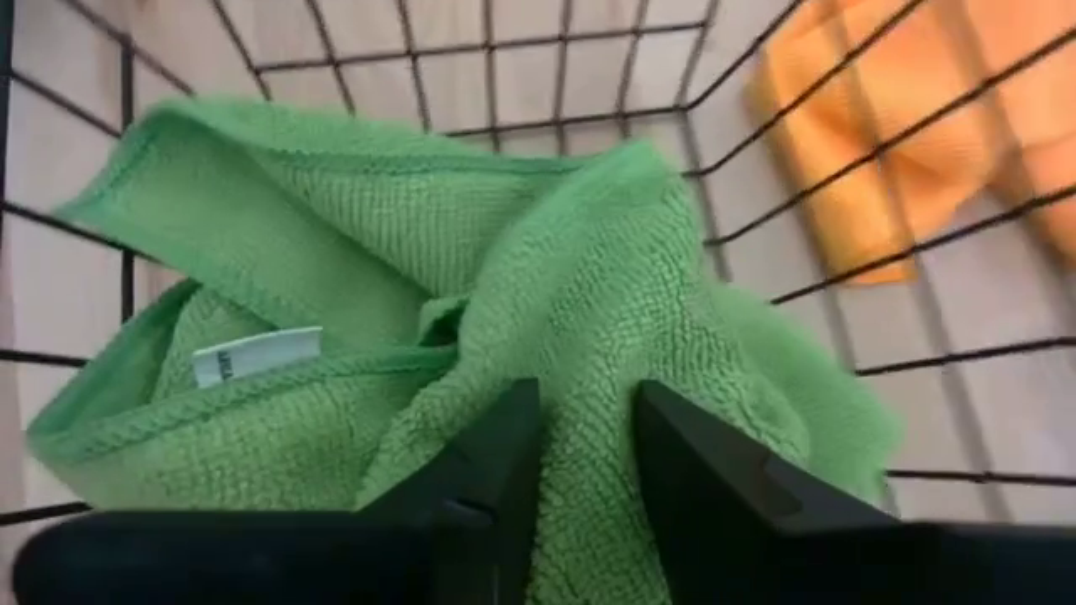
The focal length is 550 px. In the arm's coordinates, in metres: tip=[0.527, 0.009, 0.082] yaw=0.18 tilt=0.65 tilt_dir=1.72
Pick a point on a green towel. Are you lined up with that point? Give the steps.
Green towel: pixel (587, 363)
Spot straight below the gripper: (594, 398)
Offset right in the picture ≈ -0.003 m
Offset up in the picture ≈ 0.004 m
Picture right, in the arm's axes = (cos(yaw), sin(yaw)) = (cos(0.18), sin(0.18)) = (0.984, 0.179)
Picture up, in the arm's axes = (-sin(yaw), cos(yaw)) = (-0.179, 0.984)
Move = offset right · picture right + offset up · picture up = -0.003 · (0.984, 0.179) + 0.004 · (-0.179, 0.984) = (-0.004, 0.003) m
New position = tip + move = (0.527, 0.009) + (-0.004, 0.003) = (0.523, 0.012) m
Distance to move = √((-0.004)² + 0.003²) = 0.005 m
Lined up (within 0.02 m)? 0.005 < 0.02, so yes
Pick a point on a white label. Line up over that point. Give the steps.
White label: pixel (254, 357)
Spot straight below the gripper: (594, 398)
Offset right in the picture ≈ -0.070 m
Offset up in the picture ≈ 0.009 m
Picture right, in the arm's axes = (cos(yaw), sin(yaw)) = (cos(0.18), sin(0.18)) = (0.984, 0.179)
Picture up, in the arm's axes = (-sin(yaw), cos(yaw)) = (-0.179, 0.984)
Move = offset right · picture right + offset up · picture up = -0.070 · (0.984, 0.179) + 0.009 · (-0.179, 0.984) = (-0.070, -0.004) m
New position = tip + move = (0.527, 0.009) + (-0.070, -0.004) = (0.457, 0.005) m
Distance to move = √((-0.070)² + (-0.004)²) = 0.070 m
Lined up before moving (within 0.02 m)? 0.070 ≥ 0.02, so no
